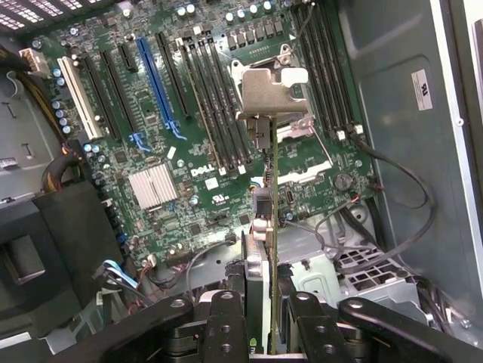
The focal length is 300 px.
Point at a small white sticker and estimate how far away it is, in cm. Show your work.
Location: (423, 90)
Edges: (417, 71), (425, 110)
Apparent size = √((425 − 417)² + (110 − 71)²) = 40 px
True size ≈ 3.0 cm
Distance from the camera = focal length × true size / apparent size = 300 × 3.0 / 40 = 22.5 cm
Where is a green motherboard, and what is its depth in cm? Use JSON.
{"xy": [189, 136], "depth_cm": 33.3}
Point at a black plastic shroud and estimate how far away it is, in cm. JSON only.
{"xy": [61, 235], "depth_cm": 24.0}
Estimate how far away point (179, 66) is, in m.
0.317
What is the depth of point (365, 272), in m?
0.322
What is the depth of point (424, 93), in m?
0.226
